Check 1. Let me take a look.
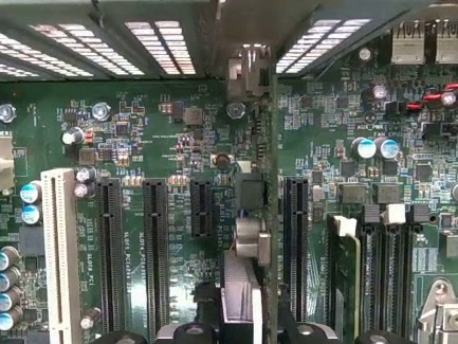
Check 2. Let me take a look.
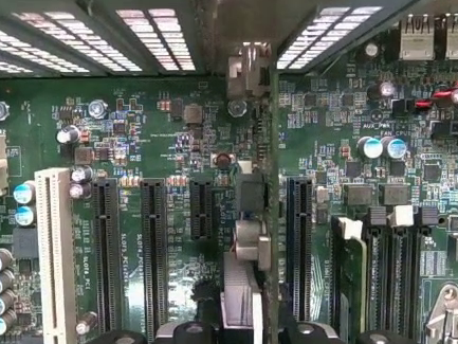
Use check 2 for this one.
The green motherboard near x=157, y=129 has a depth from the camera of 0.175 meters.
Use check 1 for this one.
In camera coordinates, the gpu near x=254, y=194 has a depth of 0.130 meters.
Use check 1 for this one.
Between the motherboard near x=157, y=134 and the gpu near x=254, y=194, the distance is 0.069 meters.
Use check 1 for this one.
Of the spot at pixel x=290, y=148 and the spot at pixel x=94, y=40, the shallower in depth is the spot at pixel x=94, y=40.
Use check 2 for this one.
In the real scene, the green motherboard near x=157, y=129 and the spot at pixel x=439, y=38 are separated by 0.117 meters, point to point.
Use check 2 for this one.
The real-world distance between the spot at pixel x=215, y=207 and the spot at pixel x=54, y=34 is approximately 0.101 meters.
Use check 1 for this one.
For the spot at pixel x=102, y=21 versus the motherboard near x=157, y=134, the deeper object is the motherboard near x=157, y=134.
